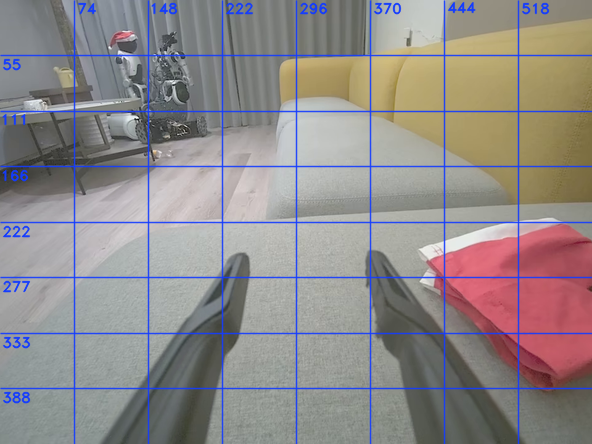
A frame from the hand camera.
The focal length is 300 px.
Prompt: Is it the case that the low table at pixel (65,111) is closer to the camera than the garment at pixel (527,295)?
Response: No

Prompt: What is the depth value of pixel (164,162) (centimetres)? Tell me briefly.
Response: 229.7 cm, roughly.

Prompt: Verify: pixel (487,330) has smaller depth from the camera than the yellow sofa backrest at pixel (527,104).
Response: Yes

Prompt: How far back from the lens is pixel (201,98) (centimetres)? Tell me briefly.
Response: The camera is 355.0 cm from pixel (201,98).

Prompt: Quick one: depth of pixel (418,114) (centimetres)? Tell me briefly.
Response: Its depth is about 126.8 cm.

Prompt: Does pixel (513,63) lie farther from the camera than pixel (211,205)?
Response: No

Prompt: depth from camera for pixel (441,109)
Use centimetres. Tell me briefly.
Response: The camera is 107.0 cm from pixel (441,109).

